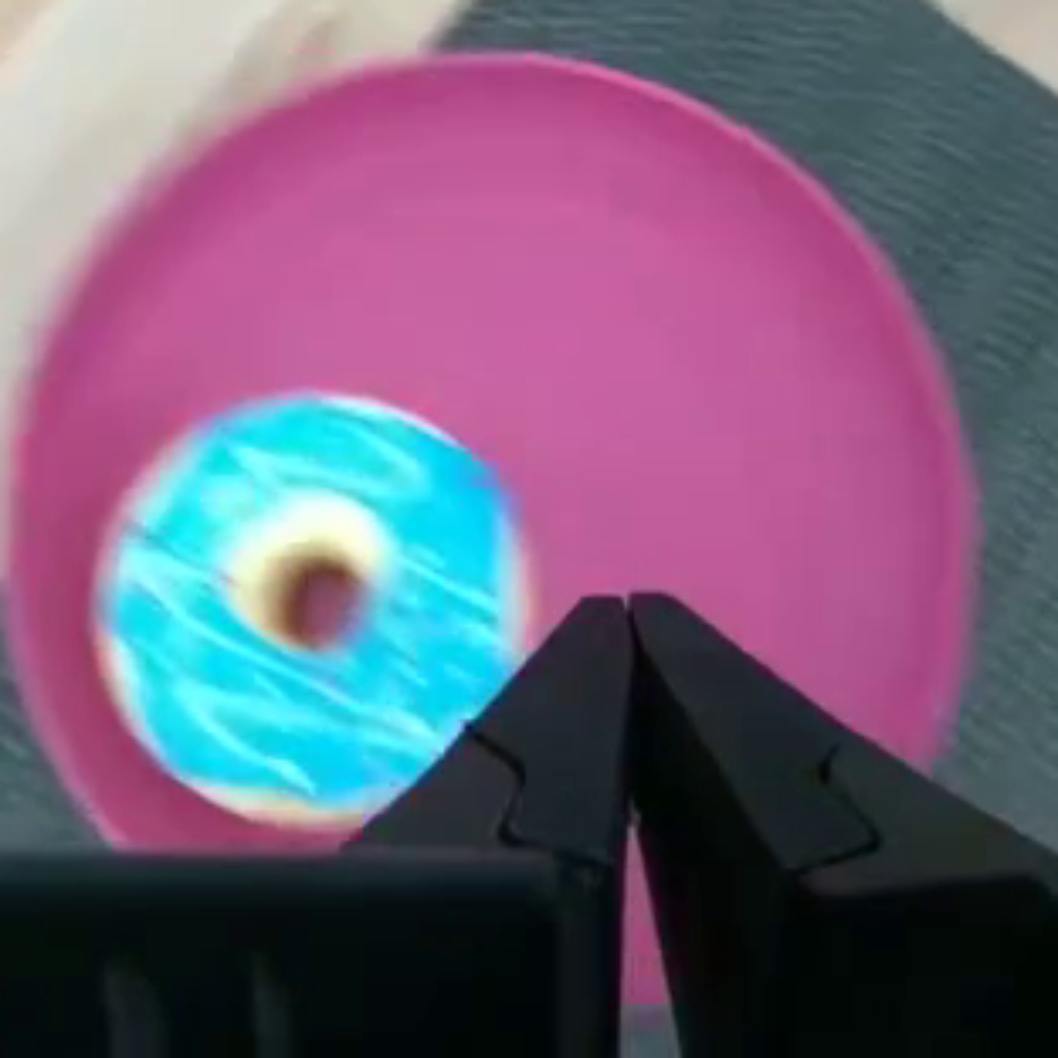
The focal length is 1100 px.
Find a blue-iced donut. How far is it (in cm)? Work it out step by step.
Pixel: (317, 483)
Edges: (160, 760), (451, 442)
Span in pixels = √((451 - 160)² + (760 - 442)²) = 431 px
Physical span ≈ 7.9 cm
Depth = focal length × physical span / span in pixels = 1100 × 7.9 / 431 = 20.2 cm
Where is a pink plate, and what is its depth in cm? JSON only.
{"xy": [483, 242], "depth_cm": 25.0}
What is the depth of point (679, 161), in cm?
24.6
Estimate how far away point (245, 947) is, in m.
0.035
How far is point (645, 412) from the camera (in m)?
0.250
